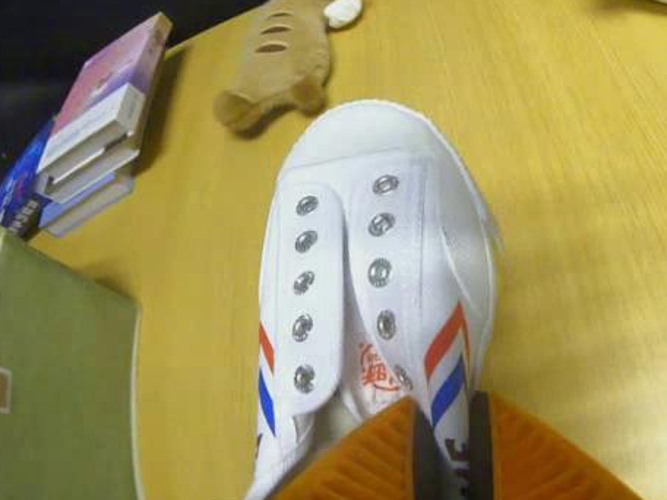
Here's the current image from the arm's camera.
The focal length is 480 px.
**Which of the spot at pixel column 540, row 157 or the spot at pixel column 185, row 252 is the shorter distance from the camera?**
spot at pixel column 540, row 157

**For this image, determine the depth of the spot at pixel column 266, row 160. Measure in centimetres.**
45.7

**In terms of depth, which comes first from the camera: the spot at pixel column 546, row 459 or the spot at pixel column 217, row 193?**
spot at pixel column 546, row 459

